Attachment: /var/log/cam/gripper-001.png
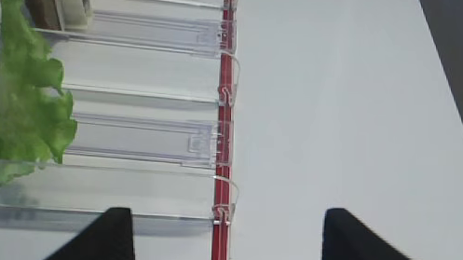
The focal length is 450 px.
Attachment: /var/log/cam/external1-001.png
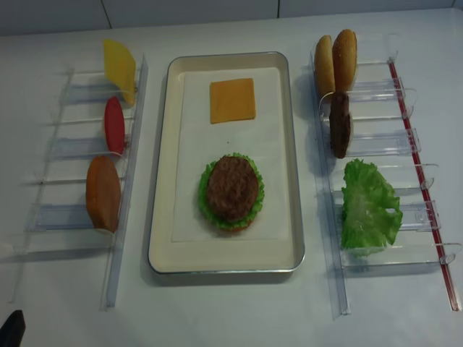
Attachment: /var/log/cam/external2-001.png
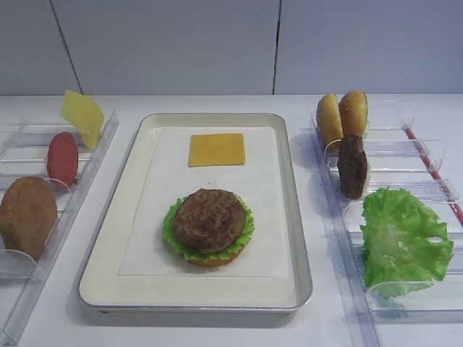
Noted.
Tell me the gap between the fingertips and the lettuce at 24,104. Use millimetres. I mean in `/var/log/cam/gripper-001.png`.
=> The fingertips are 190mm from the lettuce at 24,104.
